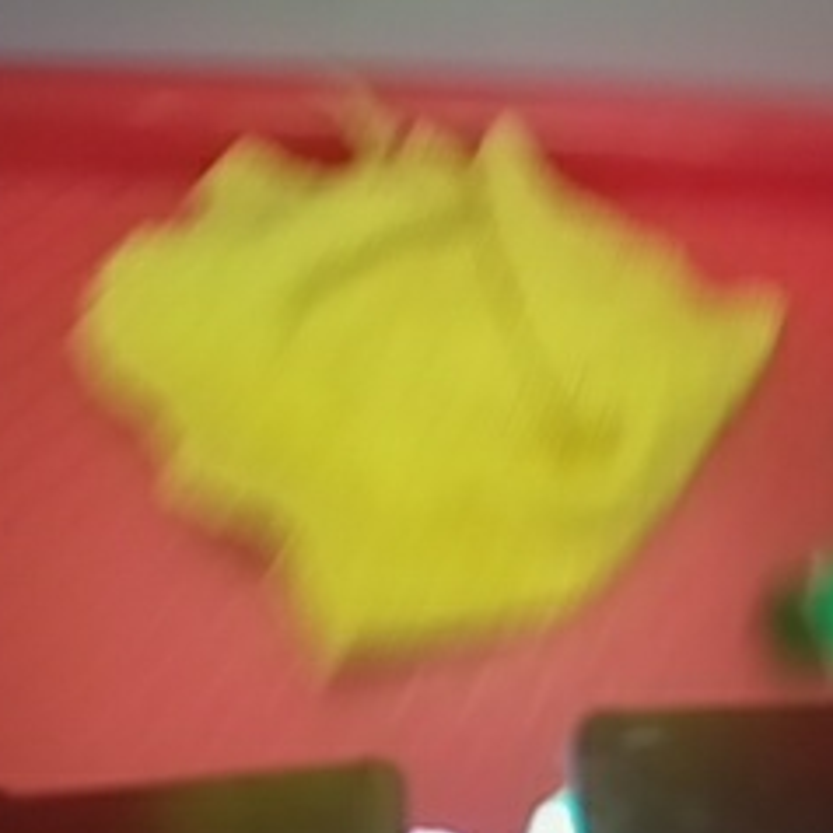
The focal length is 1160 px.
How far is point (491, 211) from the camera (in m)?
0.25
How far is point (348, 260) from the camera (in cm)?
24.7
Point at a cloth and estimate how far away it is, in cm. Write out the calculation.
Position in the image: (428, 372)
Opposite edges: (227, 154), (628, 555)
Size in the image = √((628 - 227)² + (555 - 154)²) = 567 px
Physical size ≈ 12.4 cm
Distance from the camera = focal length × physical size / size in the image = 1160 × 12.4 / 567 = 25.4 cm
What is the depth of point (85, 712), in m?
0.23
